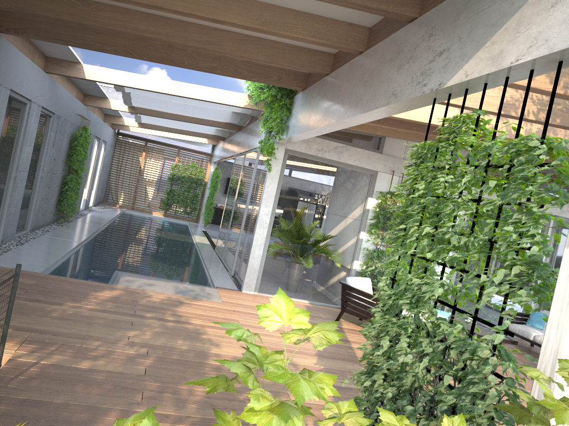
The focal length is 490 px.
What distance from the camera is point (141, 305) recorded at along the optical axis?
6.40 m

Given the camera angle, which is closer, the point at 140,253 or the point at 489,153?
the point at 489,153

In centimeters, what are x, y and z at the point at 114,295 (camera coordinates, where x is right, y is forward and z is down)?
(-227, 659, 111)

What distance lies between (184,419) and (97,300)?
10.0 ft

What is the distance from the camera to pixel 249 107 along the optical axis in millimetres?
9786

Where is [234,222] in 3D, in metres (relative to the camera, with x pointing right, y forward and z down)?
(-1.17, 11.43, 0.21)

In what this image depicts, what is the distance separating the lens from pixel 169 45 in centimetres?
685

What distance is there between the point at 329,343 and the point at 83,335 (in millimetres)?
4305

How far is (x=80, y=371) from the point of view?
4.04 metres

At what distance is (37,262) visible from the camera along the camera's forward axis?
762cm

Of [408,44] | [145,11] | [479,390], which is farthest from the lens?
[145,11]

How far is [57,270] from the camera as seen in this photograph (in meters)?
7.69

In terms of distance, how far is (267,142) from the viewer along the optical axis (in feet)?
28.2

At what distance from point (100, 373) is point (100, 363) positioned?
23 centimetres

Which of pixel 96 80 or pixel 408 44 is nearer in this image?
pixel 408 44

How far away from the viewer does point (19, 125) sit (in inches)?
321

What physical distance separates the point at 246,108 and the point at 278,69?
2.71 m

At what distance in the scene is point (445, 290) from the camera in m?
3.09

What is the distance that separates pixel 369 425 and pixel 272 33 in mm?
3682

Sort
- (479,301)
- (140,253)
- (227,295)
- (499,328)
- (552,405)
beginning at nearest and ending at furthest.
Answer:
(552,405) < (499,328) < (479,301) < (227,295) < (140,253)

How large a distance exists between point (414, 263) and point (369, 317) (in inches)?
174

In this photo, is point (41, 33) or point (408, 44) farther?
point (41, 33)

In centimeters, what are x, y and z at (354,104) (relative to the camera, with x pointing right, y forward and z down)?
(71, 502, -111)
